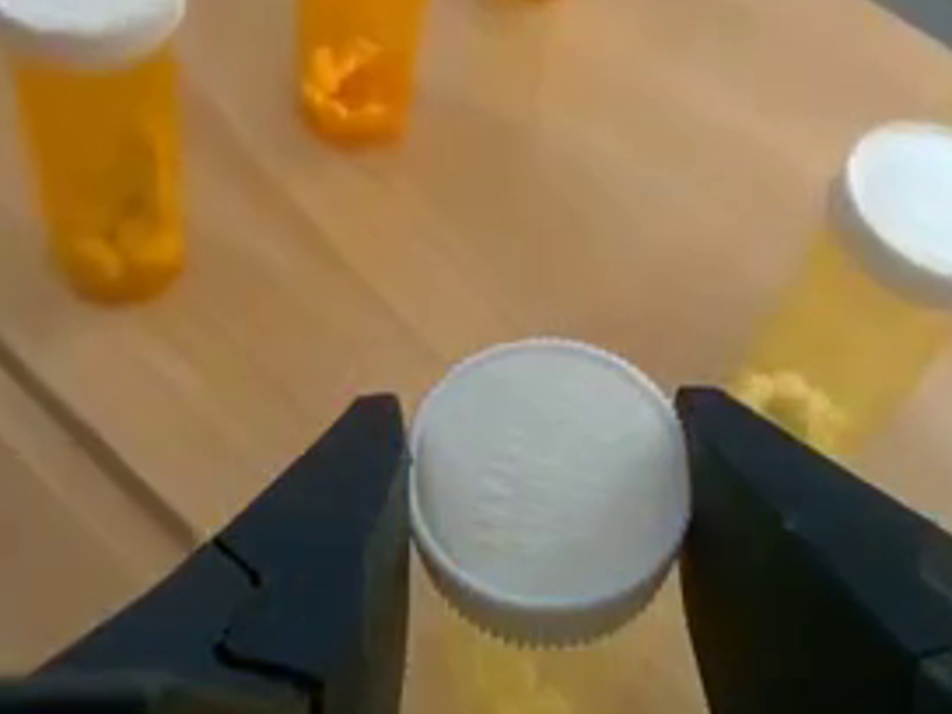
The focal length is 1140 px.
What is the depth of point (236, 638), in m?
0.062
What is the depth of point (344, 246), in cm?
20.2
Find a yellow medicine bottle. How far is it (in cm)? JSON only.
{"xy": [932, 232], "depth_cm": 13.6}
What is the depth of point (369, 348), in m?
0.190
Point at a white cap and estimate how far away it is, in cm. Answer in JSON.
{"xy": [544, 435], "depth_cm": 9.9}
